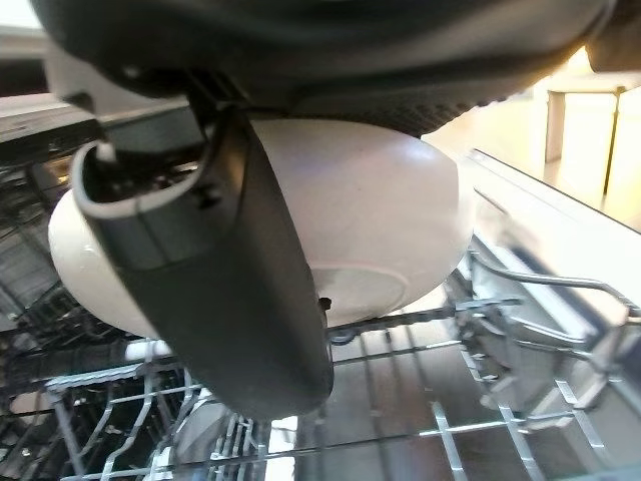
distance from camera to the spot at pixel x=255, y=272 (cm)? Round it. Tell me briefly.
That's 6 centimeters.
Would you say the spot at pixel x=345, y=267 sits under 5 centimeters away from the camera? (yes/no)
no
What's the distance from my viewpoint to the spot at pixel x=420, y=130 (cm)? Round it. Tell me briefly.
Approximately 9 centimeters.
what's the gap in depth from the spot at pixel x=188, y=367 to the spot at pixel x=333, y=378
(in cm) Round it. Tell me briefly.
3 centimeters more distance.
